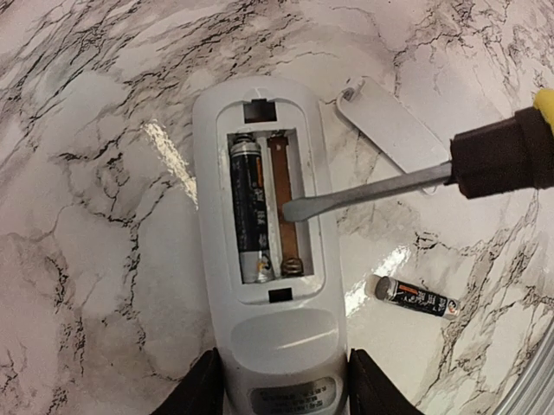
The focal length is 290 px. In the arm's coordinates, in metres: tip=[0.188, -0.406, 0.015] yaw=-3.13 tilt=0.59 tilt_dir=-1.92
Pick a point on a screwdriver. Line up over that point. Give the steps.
Screwdriver: at (505, 156)
Spot straight below the gripper: (285, 365)
Gap right in the image ≈ 0.022 m
Gap up in the image ≈ 0.055 m
Image right, in the arm's axes = (cos(yaw), sin(yaw)) = (cos(-3.13), sin(-3.13)) = (-1.000, -0.012)
Image up, in the arm's axes = (-sin(yaw), cos(yaw)) = (0.012, -1.000)
Move = gap right · image right + gap up · image up = 0.022 · (-1.000, -0.012) + 0.055 · (0.012, -1.000) = (-0.021, -0.055) m
Target = tip + move = (0.188, -0.406) + (-0.021, -0.055) = (0.167, -0.461) m
Distance to move = √((-0.021)² + (-0.055)²) = 0.059 m
Lined up before moving (within 0.02 m)? 0.059 ≥ 0.02, so no
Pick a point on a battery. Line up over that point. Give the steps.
Battery: at (247, 173)
Spot straight below the gripper: (285, 365)
Gap right in the image ≈ -0.013 m
Gap up in the image ≈ 0.064 m
Image right, in the arm's axes = (cos(yaw), sin(yaw)) = (cos(-3.13), sin(-3.13)) = (-1.000, -0.012)
Image up, in the arm's axes = (-sin(yaw), cos(yaw)) = (0.012, -1.000)
Move = gap right · image right + gap up · image up = -0.013 · (-1.000, -0.012) + 0.064 · (0.012, -1.000) = (0.014, -0.064) m
Target = tip + move = (0.188, -0.406) + (0.014, -0.064) = (0.202, -0.470) m
Distance to move = √(0.014² + (-0.064)²) = 0.066 m
Lined up before moving (within 0.02 m)? 0.066 ≥ 0.02, so no
